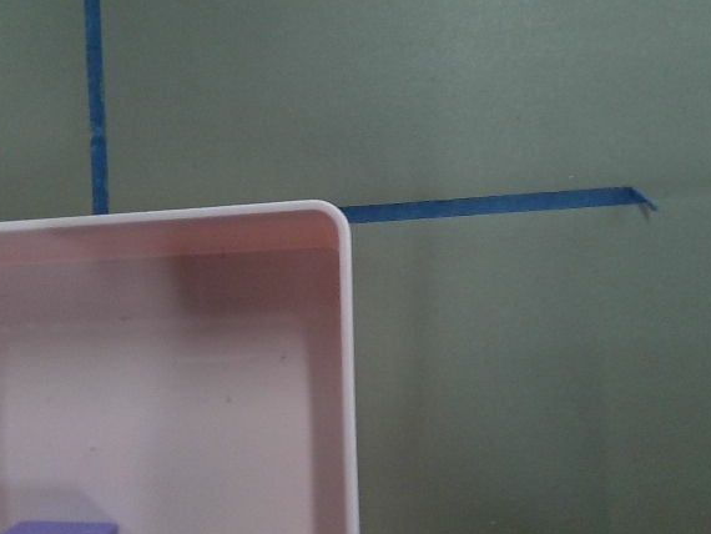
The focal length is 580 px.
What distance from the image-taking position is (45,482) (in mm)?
341

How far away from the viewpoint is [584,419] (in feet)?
1.06

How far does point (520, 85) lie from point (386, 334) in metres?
0.16

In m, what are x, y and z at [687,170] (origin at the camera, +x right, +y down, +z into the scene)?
(0.185, -0.054, 0.324)

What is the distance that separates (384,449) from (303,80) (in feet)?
0.72

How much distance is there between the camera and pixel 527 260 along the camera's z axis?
328 mm

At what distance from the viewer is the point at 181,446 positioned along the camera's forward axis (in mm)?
336

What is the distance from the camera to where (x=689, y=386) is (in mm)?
320

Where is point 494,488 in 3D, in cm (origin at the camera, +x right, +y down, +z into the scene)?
(7.7, 12.3, 32.5)

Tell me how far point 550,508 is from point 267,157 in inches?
10.04

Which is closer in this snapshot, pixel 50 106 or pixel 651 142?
pixel 651 142

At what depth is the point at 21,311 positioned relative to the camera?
346 mm

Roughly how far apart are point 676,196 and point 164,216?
0.27 m

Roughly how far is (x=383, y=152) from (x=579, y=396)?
0.17 meters

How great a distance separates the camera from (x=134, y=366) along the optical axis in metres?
0.34

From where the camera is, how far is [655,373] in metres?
0.32

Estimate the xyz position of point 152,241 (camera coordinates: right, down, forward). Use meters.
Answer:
(-0.103, -0.013, 0.290)

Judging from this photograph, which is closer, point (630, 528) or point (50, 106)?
point (630, 528)

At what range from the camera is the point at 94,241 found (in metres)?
0.28

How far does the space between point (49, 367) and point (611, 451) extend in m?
0.33
